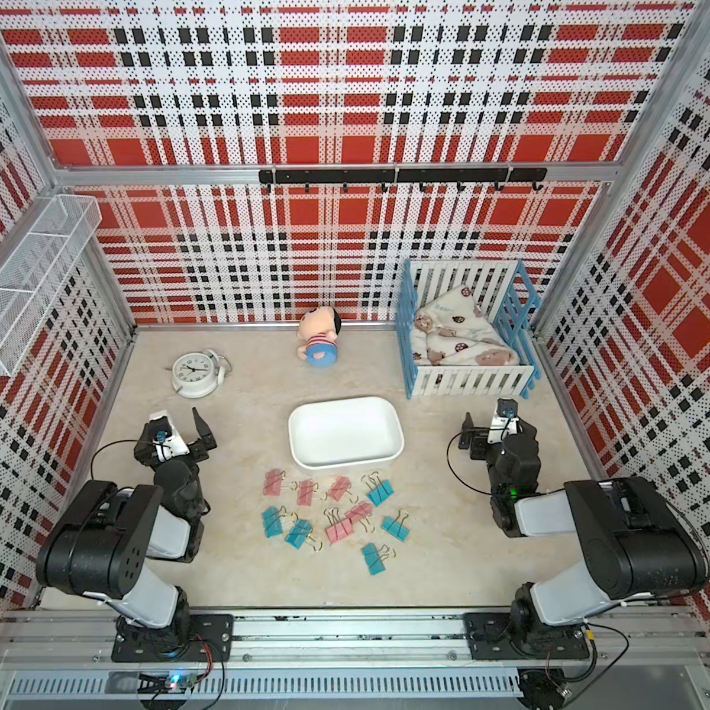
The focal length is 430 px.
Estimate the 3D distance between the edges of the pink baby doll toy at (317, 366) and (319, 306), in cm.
16.6
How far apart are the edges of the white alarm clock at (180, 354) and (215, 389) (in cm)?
12.6
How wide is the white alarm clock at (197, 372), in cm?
14.4
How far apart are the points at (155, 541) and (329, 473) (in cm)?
43.2
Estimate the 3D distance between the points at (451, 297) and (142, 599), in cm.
95.8
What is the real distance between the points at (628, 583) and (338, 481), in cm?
56.0
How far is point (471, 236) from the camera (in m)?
1.076
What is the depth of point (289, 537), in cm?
85.9
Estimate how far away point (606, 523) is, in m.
0.479
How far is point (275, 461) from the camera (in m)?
0.979
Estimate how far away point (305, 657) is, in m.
0.740
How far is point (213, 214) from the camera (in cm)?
101.7
